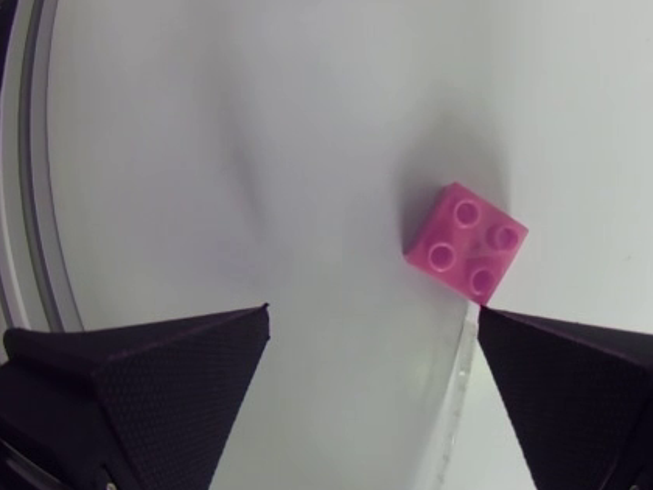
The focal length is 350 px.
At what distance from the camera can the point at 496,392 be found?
0.431 feet

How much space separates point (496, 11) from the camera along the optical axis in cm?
11.6

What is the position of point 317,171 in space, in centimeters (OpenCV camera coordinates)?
(-0.4, -2.8, 13.3)

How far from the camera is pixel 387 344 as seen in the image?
13.5 cm

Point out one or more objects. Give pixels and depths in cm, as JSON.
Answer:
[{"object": "red brick", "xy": [467, 241], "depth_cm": 10.8}]

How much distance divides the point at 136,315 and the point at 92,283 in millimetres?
32

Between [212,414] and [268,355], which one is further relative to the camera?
[268,355]

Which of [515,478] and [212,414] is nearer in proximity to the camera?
[212,414]

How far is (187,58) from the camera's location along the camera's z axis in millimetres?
137

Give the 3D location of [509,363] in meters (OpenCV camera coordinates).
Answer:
(0.046, 0.031, 0.079)

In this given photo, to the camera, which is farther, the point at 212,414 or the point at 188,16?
the point at 188,16

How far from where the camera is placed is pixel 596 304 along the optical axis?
0.399 feet

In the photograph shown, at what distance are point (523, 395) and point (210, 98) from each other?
153mm

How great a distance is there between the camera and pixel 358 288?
0.135 meters

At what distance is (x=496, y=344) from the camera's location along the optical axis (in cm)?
8.7

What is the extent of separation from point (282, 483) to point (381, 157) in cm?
16.1

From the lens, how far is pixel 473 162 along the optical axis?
12.5cm

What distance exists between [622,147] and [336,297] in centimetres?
14.5
